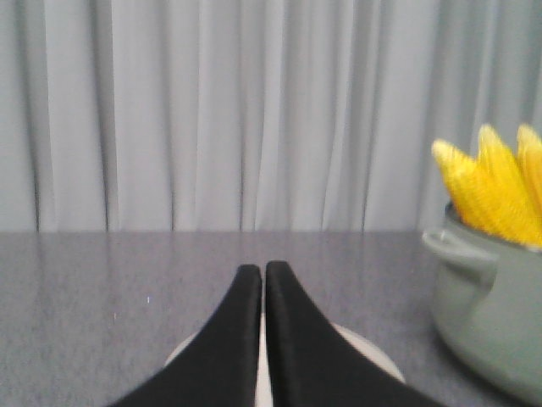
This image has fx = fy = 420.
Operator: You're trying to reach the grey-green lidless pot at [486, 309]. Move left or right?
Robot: right
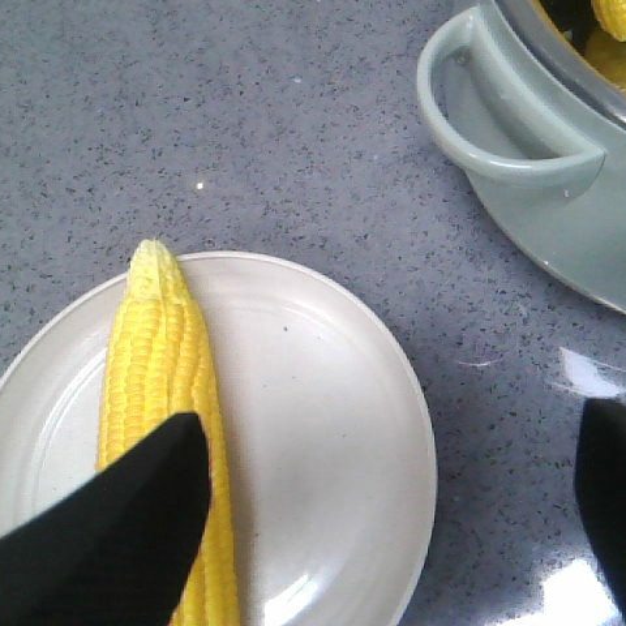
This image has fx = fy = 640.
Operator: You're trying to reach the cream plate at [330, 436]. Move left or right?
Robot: left
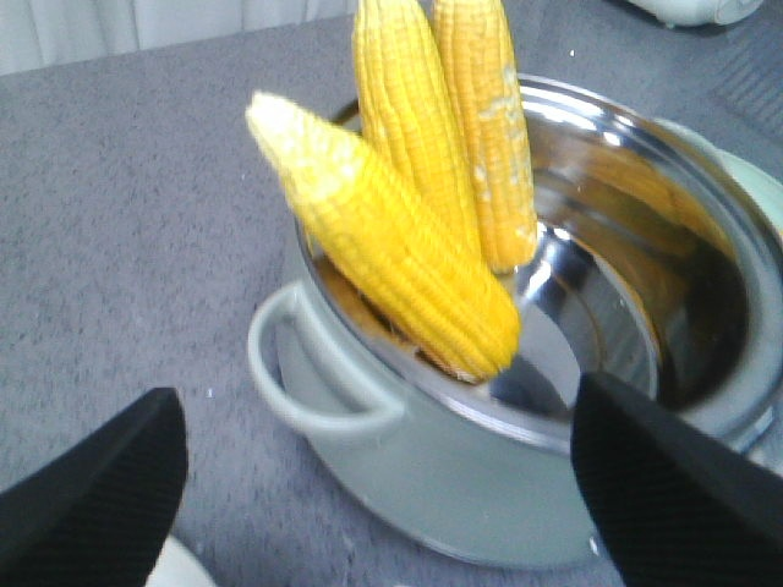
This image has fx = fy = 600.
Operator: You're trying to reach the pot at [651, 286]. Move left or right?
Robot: right
